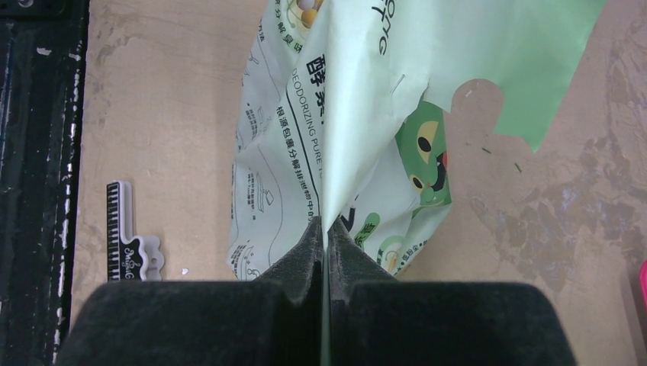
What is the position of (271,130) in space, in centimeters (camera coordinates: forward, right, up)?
(16.1, -2.8, 2.8)

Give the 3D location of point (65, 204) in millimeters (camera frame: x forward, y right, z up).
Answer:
(294, -237, -15)

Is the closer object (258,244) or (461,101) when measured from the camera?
(258,244)

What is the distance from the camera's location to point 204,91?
1.050 ft

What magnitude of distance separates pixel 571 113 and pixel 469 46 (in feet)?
0.884

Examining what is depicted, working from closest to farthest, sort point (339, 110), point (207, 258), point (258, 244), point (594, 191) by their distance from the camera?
point (339, 110) → point (258, 244) → point (207, 258) → point (594, 191)

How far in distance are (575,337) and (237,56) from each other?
0.412 meters

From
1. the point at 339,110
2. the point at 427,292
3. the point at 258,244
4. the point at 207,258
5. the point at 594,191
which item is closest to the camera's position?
the point at 427,292

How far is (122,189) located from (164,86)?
10.6 cm

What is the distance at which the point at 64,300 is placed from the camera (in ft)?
0.923

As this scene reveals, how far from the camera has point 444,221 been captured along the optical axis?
30.8 cm

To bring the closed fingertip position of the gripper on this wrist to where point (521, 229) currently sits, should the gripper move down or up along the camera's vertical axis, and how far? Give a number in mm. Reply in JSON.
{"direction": "down", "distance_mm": 24}

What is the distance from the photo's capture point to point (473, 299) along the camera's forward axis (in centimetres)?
3.3

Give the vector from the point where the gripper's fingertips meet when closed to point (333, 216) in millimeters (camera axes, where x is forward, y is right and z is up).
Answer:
(-33, 3, 5)

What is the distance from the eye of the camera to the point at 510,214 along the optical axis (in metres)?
0.312

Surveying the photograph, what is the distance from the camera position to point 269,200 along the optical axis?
0.568 ft

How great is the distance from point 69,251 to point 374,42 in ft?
1.034

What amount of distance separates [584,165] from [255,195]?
1.068ft

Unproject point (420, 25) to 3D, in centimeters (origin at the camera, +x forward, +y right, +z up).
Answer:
(13.8, 3.8, 6.9)

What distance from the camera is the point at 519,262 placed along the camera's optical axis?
30.5 cm

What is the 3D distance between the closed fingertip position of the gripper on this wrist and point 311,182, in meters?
0.019

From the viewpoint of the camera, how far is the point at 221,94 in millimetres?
320

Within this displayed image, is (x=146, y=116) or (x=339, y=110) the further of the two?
(x=146, y=116)

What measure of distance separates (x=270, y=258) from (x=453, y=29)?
0.133 meters

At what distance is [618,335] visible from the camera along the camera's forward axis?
29.7cm

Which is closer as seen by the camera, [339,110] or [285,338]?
[285,338]

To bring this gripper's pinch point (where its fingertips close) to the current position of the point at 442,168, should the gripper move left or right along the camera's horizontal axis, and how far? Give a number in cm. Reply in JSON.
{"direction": "right", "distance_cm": 7.2}
